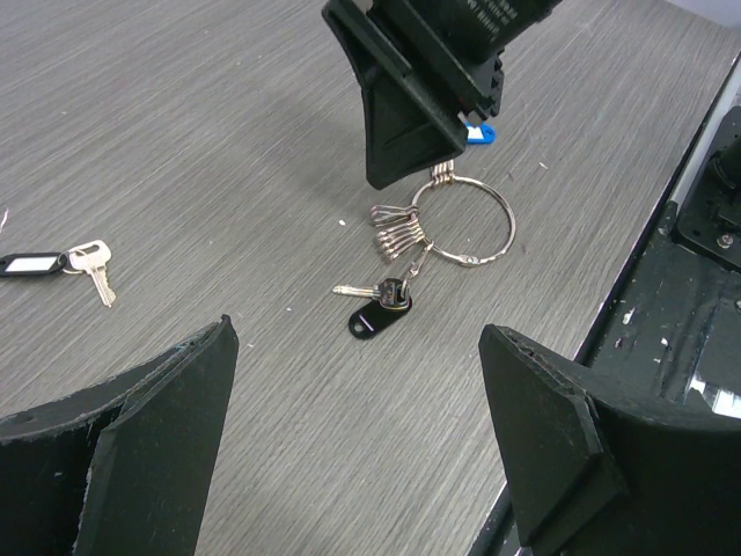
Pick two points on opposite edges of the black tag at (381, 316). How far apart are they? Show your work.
True size ~ 2.1 cm
Opposite edges: (371, 301), (388, 326)
Size in the image = sqrt((388 - 371)**2 + (326 - 301)**2) = 30 px
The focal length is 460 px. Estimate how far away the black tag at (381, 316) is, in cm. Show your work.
Distance from the camera = focal length * true size / size in the image = 460 * 2.1 / 30 = 32.2 cm
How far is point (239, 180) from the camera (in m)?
0.353
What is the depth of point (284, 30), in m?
0.449
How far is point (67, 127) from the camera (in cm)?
36.4
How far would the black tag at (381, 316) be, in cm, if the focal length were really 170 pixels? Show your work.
Distance from the camera = focal length * true size / size in the image = 170 * 2.1 / 30 = 11.9 cm
